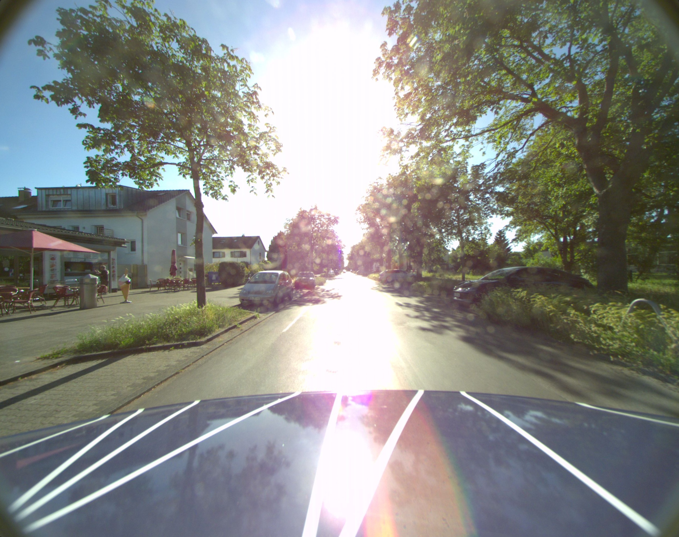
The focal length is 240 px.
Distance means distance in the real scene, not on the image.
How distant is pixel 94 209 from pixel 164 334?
23.9 meters

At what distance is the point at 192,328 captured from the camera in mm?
6031

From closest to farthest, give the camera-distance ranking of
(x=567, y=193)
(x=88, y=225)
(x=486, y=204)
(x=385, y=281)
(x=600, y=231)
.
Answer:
(x=600, y=231) < (x=567, y=193) < (x=486, y=204) < (x=88, y=225) < (x=385, y=281)

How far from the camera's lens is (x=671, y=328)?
3.41m

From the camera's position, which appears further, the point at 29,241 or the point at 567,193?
the point at 567,193

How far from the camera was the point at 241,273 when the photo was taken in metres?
21.4

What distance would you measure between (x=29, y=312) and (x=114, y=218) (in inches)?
632

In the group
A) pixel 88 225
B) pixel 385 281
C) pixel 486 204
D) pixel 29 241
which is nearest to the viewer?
pixel 29 241

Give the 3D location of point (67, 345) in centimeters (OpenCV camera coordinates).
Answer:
(-597, 163, 520)

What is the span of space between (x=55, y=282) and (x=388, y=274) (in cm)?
2608

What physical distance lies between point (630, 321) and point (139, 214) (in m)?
27.2

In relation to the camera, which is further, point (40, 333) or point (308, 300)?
point (308, 300)

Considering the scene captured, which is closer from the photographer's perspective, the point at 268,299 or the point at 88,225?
the point at 268,299

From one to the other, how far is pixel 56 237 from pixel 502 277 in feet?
67.9

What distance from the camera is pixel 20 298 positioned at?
9.55 meters

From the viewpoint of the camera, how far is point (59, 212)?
20216mm

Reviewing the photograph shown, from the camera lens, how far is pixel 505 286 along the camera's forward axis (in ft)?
28.3

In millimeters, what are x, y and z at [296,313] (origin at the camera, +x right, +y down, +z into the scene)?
(-1766, 1683, 9406)

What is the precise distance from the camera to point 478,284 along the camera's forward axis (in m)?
9.45

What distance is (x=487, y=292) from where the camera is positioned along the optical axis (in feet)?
28.3

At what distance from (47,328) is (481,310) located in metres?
13.0

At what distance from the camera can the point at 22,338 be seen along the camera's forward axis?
5.81 metres

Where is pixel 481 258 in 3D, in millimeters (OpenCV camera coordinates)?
(16300, -1454, 27655)
